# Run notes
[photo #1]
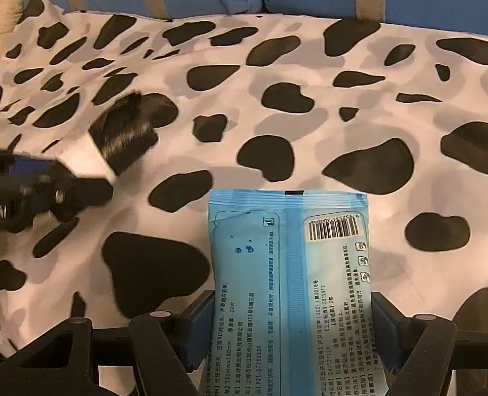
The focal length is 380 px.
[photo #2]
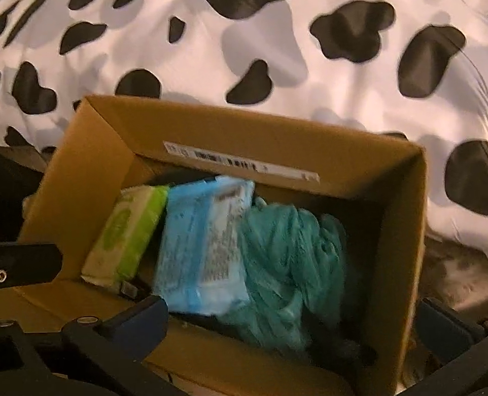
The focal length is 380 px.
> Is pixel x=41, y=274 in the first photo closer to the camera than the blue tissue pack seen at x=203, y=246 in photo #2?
no
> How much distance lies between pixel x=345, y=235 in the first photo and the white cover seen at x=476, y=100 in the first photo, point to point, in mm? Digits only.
303
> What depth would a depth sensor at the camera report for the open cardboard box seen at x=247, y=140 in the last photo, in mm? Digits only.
261
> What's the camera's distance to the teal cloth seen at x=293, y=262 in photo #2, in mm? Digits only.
242
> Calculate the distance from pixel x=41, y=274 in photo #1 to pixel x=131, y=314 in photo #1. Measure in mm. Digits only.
114
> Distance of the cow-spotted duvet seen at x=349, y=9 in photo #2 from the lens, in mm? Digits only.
284
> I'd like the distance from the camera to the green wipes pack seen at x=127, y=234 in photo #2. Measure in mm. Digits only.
295
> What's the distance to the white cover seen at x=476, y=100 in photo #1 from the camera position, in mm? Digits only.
338
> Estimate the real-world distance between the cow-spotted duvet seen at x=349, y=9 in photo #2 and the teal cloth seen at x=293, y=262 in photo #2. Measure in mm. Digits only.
213
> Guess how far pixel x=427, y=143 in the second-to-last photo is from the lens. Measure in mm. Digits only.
322
